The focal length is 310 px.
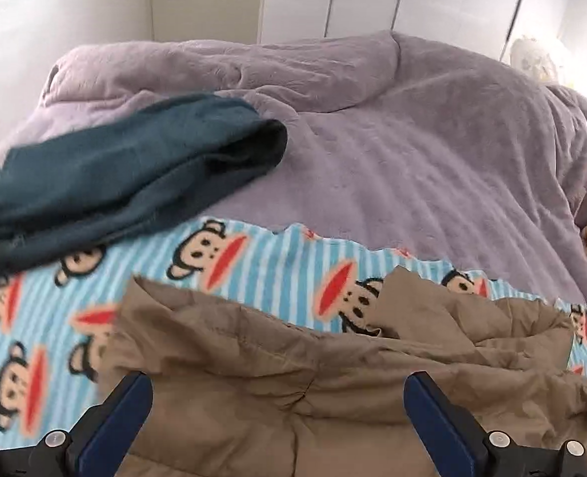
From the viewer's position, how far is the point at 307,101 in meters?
0.535

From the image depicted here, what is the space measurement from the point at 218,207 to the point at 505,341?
1.066ft

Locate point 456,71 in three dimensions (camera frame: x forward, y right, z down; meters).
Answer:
(0.541, 0.362, -0.385)

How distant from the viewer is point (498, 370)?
0.184 meters

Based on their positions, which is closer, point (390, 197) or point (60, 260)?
point (60, 260)

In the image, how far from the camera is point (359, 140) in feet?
1.623

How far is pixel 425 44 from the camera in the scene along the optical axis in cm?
60.9

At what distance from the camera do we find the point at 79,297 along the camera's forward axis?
22.7 cm

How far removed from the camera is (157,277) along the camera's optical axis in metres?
0.260

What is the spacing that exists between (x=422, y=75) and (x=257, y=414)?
0.733 meters

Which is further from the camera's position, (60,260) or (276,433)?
(60,260)

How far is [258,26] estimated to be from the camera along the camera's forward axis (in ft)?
4.874

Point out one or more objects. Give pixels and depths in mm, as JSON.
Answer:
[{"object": "lilac plush cover", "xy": [374, 154], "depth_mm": 474}]

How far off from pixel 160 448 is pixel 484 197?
1.859ft

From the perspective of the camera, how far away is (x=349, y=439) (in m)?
0.164

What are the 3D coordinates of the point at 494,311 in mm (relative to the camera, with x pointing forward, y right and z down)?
(247, 198, 63)

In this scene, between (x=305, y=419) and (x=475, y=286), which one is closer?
(x=305, y=419)

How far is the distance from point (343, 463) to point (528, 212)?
22.49 inches
